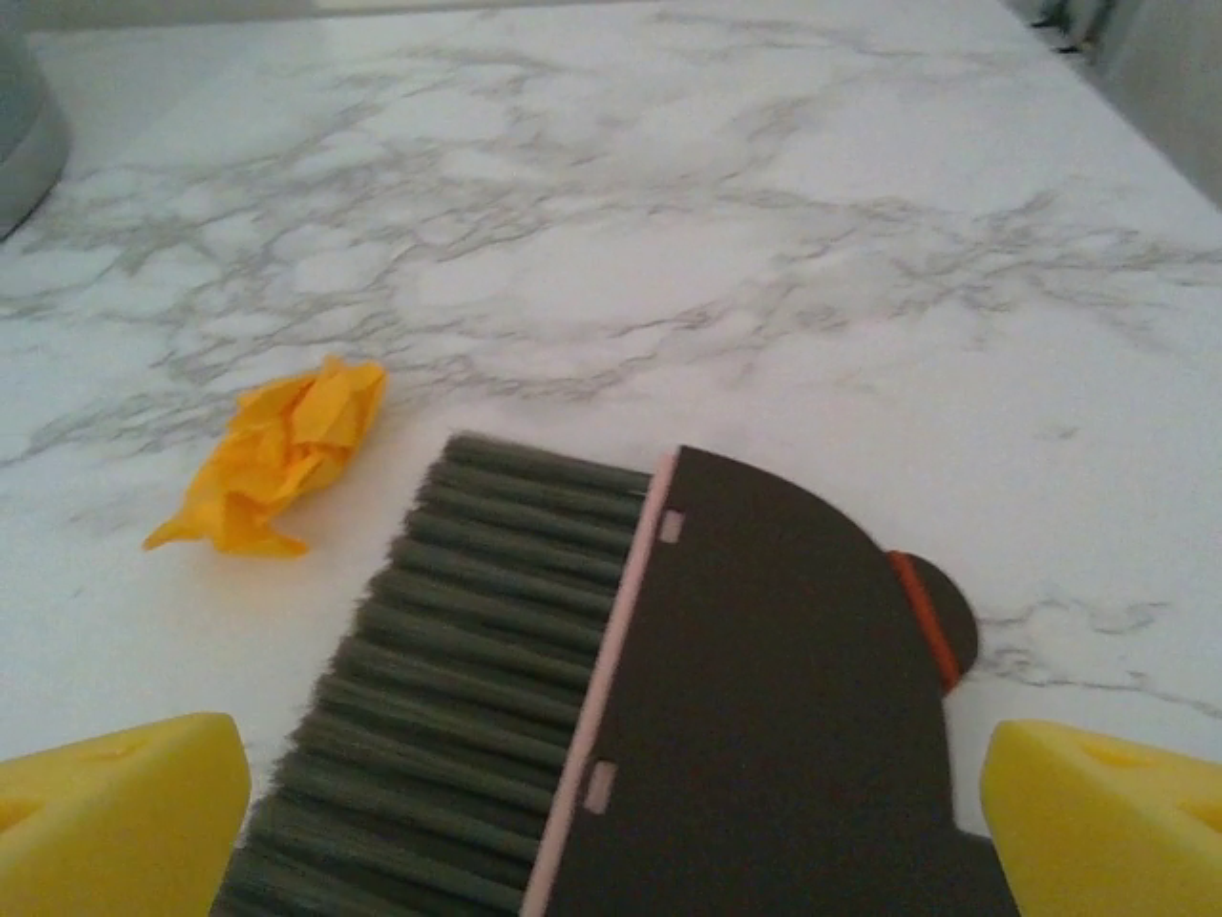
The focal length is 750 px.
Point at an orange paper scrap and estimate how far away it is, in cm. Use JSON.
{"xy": [277, 457], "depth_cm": 16.9}
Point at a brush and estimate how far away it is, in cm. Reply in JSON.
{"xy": [764, 652], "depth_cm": 14.3}
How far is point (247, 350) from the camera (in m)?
0.220
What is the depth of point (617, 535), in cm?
16.5
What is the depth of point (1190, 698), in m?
0.155
